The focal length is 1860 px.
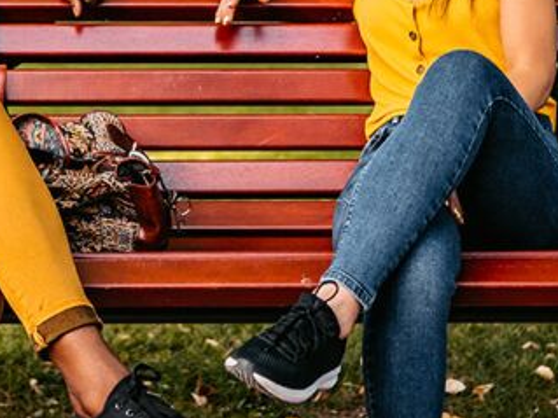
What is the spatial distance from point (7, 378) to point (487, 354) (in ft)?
4.68

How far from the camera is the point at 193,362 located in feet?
17.9

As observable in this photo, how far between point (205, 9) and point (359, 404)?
1.30 meters

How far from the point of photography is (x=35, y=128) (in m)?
3.67

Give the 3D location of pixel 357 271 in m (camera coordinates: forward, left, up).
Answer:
(3.33, -0.14, -0.11)

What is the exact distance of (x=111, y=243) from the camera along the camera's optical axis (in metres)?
3.68

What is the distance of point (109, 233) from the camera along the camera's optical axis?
3.67 meters

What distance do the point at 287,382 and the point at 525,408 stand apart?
1.90 m

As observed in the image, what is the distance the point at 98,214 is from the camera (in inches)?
145

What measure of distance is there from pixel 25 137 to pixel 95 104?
64cm

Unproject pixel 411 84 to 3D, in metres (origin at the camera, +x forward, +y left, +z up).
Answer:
(3.88, -0.28, 0.26)

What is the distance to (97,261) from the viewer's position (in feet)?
11.3

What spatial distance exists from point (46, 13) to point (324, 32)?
65cm

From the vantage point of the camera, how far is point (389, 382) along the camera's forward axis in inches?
134

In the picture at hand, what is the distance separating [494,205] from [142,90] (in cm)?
103

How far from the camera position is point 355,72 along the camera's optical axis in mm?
4256

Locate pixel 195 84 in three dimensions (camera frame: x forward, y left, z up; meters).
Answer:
(4.27, 0.19, 0.29)

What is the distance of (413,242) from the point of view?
3378mm
